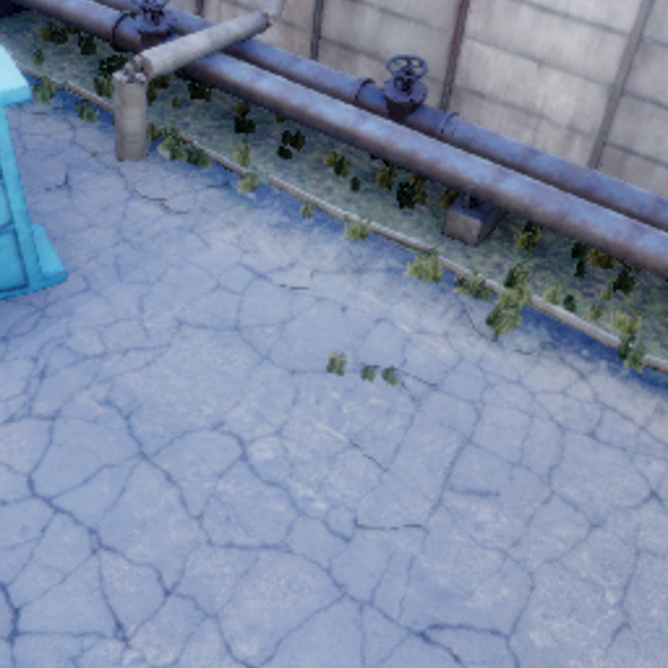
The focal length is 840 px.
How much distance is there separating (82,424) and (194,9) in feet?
35.3

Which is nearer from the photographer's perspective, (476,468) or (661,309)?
(476,468)

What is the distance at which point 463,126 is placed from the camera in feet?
41.6

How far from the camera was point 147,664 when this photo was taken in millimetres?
7622

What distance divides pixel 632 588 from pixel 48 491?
5.83 m

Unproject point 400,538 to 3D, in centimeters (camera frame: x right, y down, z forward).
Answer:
(68, 196, 875)

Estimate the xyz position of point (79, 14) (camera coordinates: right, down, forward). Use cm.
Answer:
(-458, -578, 1445)

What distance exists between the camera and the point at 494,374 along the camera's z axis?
10.6 meters

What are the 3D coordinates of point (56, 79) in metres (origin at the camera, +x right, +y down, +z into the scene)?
(-4.97, -4.61, 14.60)

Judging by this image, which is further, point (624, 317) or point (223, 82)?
point (223, 82)

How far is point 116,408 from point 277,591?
9.13 feet

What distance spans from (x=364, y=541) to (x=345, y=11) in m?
10.1

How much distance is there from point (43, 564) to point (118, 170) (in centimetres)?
670

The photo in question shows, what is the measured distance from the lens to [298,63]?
13.7 metres

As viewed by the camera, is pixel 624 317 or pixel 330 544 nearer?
pixel 330 544

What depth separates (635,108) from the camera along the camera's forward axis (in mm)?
12935

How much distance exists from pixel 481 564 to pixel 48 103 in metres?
10.5

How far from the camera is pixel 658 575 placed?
8.76 metres

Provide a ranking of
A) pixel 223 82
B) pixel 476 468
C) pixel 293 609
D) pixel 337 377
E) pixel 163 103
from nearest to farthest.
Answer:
1. pixel 293 609
2. pixel 476 468
3. pixel 337 377
4. pixel 223 82
5. pixel 163 103

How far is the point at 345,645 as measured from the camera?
311 inches

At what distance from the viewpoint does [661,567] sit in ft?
29.0

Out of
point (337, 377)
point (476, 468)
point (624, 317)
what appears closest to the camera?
point (476, 468)

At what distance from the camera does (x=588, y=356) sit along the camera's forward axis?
36.1ft
